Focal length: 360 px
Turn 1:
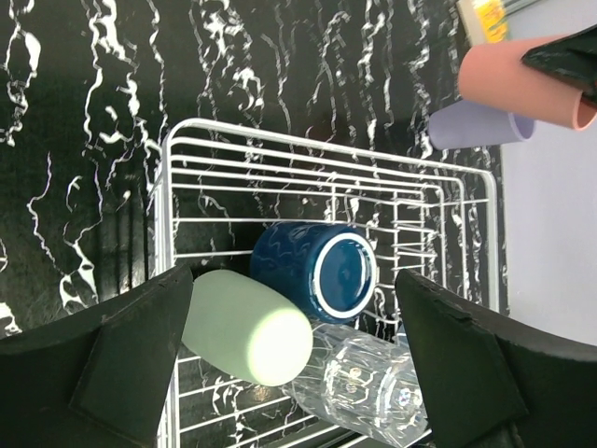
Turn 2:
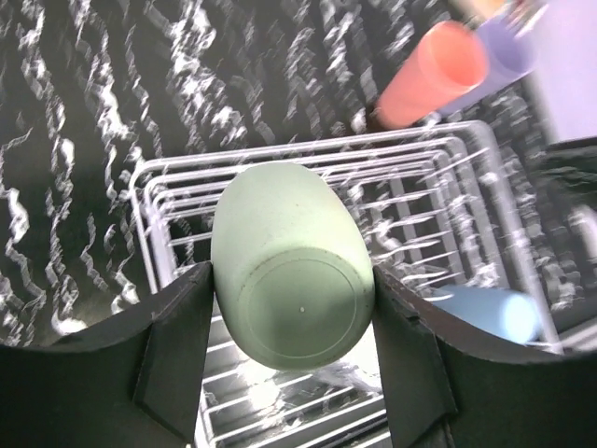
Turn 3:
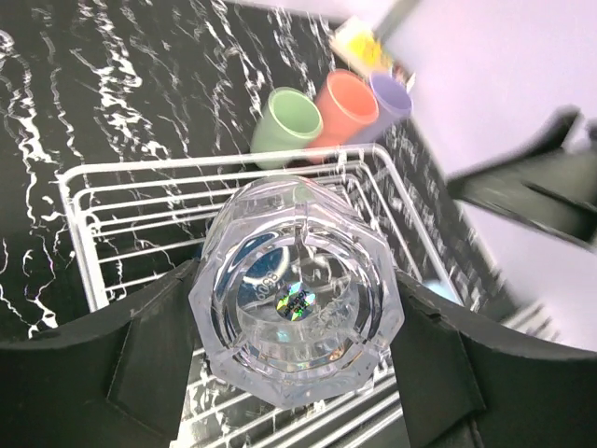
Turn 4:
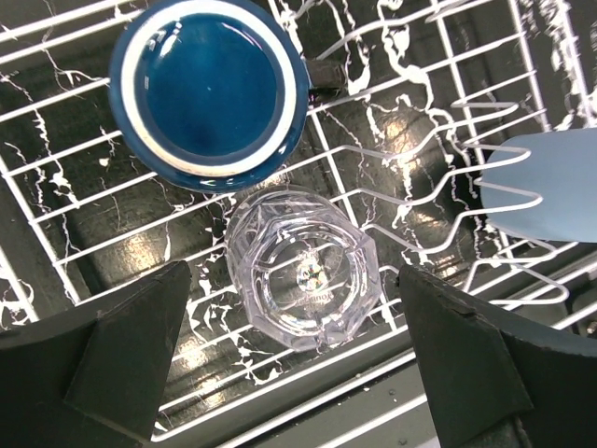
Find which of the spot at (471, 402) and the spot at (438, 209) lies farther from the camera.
the spot at (438, 209)
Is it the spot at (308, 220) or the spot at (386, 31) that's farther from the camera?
the spot at (386, 31)
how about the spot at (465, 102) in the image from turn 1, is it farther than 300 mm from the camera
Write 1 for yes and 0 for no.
1
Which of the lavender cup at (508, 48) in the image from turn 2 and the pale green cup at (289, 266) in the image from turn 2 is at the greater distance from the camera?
the lavender cup
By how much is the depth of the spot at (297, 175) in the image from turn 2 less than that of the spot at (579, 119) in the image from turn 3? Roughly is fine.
129 mm
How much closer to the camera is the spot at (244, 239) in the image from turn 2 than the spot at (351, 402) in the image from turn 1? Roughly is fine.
144 mm
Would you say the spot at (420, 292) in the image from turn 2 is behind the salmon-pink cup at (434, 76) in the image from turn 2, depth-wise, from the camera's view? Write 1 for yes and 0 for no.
1
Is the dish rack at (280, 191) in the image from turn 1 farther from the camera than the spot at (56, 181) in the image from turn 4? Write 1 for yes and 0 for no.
1
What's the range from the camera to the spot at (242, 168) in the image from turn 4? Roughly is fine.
approximately 153 mm
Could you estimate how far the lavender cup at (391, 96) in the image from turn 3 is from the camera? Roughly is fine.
approximately 606 mm
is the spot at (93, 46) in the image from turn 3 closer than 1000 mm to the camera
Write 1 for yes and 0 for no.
1
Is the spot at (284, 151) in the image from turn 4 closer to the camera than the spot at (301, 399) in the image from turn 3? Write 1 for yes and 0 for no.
0
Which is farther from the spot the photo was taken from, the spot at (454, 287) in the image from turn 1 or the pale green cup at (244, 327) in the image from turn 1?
the spot at (454, 287) in the image from turn 1
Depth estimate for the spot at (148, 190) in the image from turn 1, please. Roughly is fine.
approximately 313 mm
